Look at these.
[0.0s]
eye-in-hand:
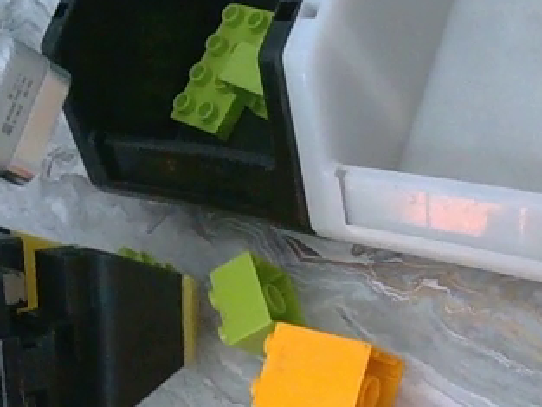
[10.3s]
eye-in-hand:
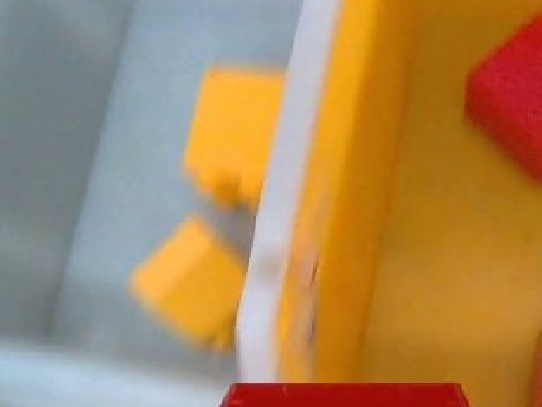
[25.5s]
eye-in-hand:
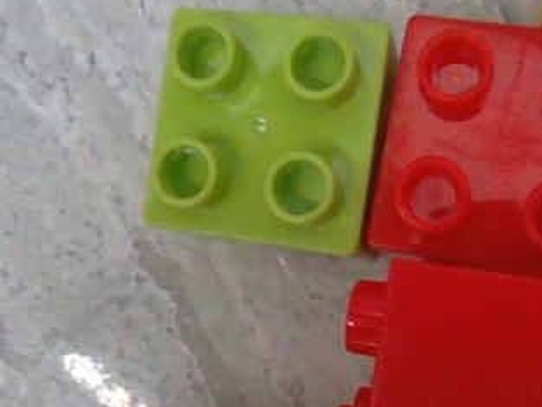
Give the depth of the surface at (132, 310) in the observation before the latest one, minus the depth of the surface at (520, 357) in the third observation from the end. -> 3.9 centimetres
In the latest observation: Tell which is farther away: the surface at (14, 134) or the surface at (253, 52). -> The surface at (14, 134)
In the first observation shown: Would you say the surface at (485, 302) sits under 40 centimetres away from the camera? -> Yes
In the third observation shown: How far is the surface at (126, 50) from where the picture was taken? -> 12.5 centimetres
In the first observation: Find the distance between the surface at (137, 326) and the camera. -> 23.7 centimetres
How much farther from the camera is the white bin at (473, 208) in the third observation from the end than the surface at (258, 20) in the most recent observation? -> 10.7 centimetres
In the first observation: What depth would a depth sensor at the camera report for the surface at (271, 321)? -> 23.9 centimetres
